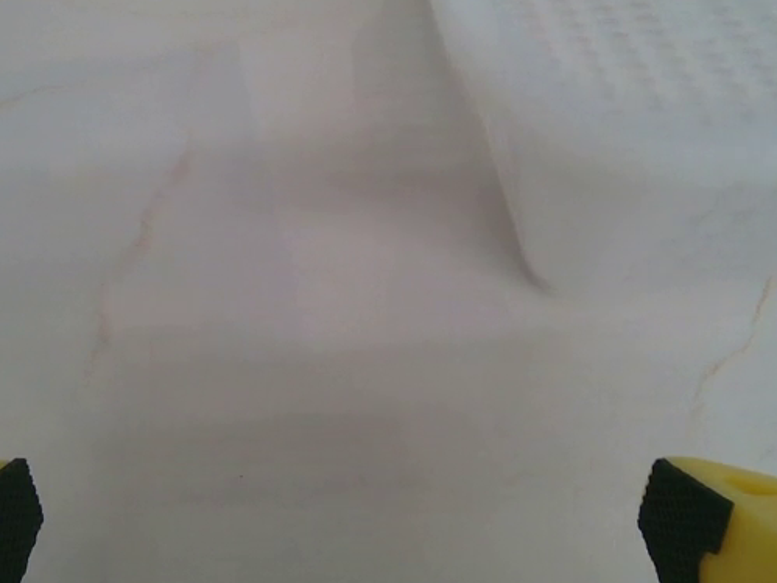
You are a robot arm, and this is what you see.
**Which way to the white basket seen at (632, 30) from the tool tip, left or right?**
right

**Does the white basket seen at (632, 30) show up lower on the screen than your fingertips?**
no

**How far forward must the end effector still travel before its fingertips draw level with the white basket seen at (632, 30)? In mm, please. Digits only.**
201

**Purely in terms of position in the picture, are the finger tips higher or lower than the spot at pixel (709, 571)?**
higher

